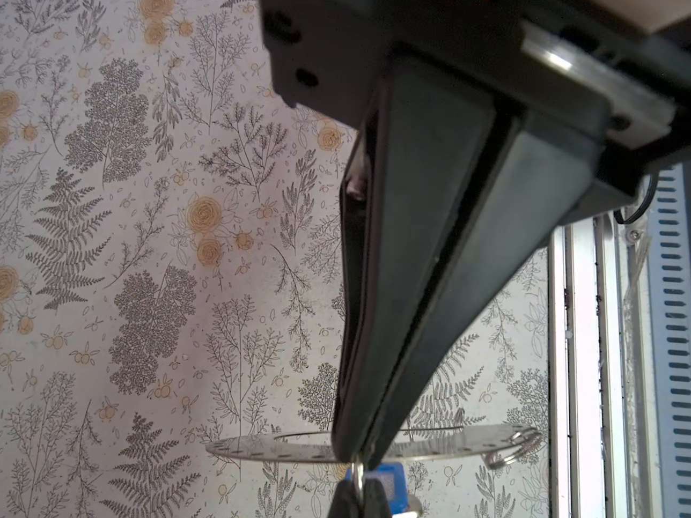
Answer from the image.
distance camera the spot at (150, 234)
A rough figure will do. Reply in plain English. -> Close to 42 centimetres.
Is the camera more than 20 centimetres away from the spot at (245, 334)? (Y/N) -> Y
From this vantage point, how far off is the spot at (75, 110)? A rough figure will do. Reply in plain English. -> Maybe 47 centimetres.
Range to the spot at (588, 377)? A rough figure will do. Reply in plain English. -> Somewhere near 33 centimetres.
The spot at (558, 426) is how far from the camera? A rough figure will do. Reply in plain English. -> Close to 32 centimetres.
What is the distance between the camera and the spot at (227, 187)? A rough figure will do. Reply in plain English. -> Depth: 42 centimetres.
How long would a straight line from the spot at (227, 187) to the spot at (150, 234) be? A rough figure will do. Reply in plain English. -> Roughly 10 centimetres.
